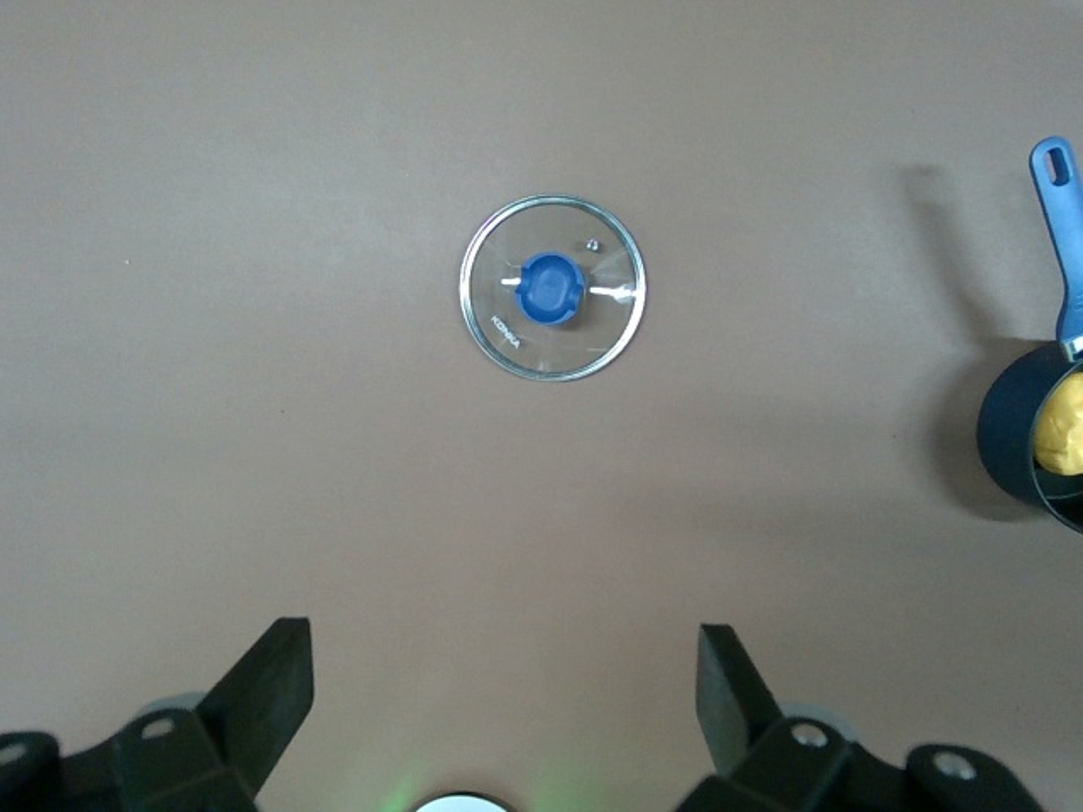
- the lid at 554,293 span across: 17.1 centimeters
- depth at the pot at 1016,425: 55.8 centimeters
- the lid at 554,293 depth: 55.8 centimeters
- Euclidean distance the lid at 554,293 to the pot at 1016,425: 41.2 centimeters
